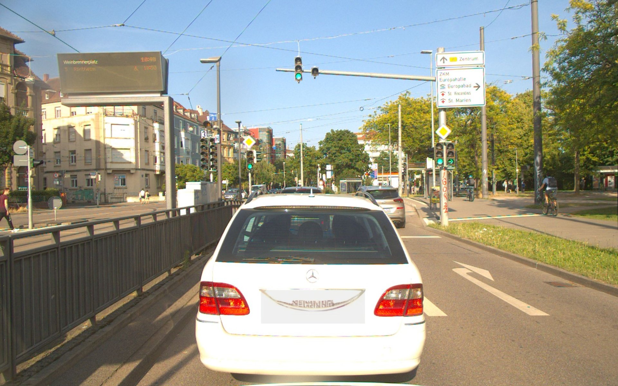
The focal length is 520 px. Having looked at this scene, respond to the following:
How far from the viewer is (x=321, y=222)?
3.71 metres

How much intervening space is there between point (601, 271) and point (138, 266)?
761cm

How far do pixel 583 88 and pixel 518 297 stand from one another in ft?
61.3

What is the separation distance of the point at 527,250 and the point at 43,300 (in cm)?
1060

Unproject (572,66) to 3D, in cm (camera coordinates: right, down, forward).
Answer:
(1094, -498, 2197)

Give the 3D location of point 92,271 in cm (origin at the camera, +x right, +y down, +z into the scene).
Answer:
(-208, 73, 490)

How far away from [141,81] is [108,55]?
0.63 meters

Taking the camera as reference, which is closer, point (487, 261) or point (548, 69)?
point (487, 261)

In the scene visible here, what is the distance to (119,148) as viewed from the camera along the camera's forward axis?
73.5m

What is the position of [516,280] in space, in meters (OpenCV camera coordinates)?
(3.52, 1.49, 9.01)

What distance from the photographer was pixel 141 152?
76.6m

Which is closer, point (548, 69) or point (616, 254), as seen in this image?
point (616, 254)

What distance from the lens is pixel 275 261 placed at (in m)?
3.52

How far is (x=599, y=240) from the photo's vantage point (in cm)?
1279

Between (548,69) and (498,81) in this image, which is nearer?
(548,69)

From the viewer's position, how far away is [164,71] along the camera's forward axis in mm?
8500

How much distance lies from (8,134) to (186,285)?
3975 cm

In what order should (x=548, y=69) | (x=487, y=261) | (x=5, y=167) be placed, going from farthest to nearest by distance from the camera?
(x=5, y=167), (x=548, y=69), (x=487, y=261)

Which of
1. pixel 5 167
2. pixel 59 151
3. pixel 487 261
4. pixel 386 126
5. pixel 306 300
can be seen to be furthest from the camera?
pixel 59 151

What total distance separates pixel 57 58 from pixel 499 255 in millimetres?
9901

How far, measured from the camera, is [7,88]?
164 ft

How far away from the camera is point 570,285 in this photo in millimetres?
8684

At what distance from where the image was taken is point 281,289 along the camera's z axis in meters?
3.44
